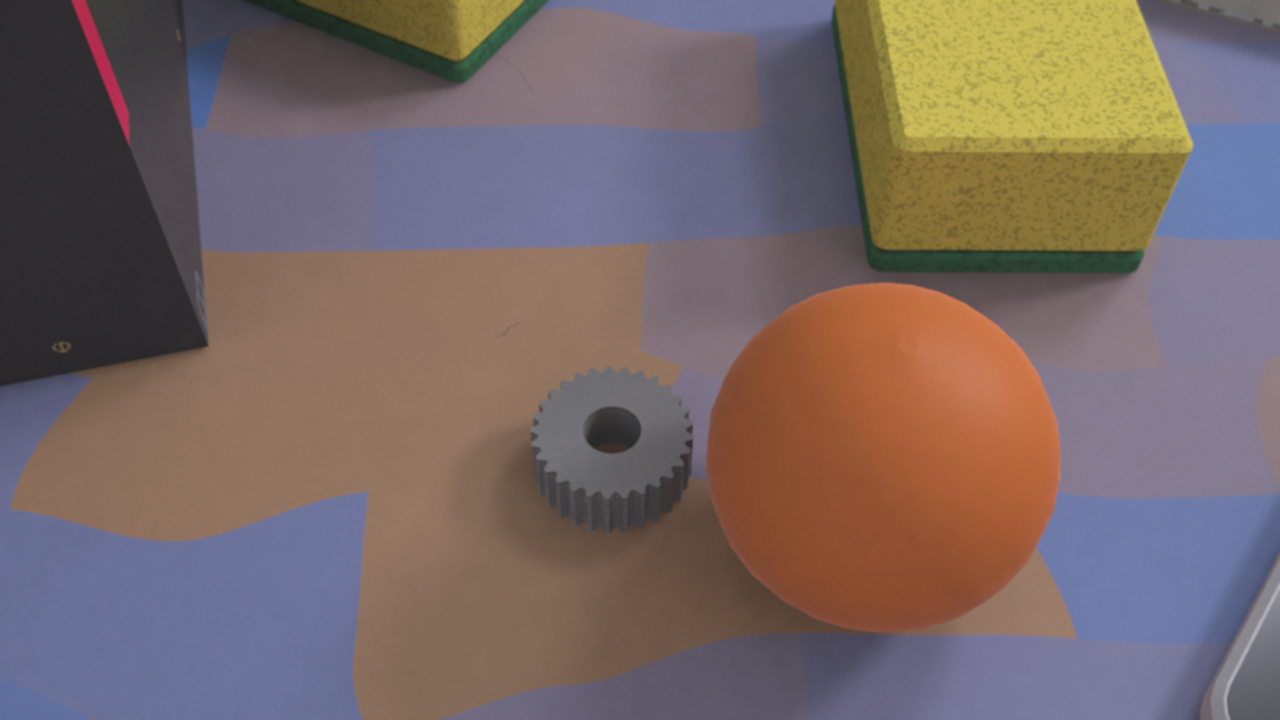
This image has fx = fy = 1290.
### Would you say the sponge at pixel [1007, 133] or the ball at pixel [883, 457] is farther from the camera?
Looking at the sponge at pixel [1007, 133] and the ball at pixel [883, 457], the one further back is the sponge.

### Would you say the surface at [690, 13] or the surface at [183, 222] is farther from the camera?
Looking at the surface at [690, 13] and the surface at [183, 222], the one further back is the surface at [690, 13].

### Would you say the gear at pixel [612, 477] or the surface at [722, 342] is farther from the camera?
Looking at the gear at pixel [612, 477] and the surface at [722, 342], the one further back is the surface at [722, 342].

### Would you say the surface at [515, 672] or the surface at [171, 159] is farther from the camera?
Looking at the surface at [515, 672] and the surface at [171, 159], the one further back is the surface at [171, 159].

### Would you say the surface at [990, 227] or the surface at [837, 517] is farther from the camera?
Looking at the surface at [990, 227] and the surface at [837, 517], the one further back is the surface at [990, 227].

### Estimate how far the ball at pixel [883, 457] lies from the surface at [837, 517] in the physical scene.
Straight-line distance, the surface at [837, 517] to the ball at pixel [883, 457]: 1.1 cm.

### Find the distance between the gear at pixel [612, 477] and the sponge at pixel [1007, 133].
The straight-line distance between the gear at pixel [612, 477] and the sponge at pixel [1007, 133] is 10.2 cm.

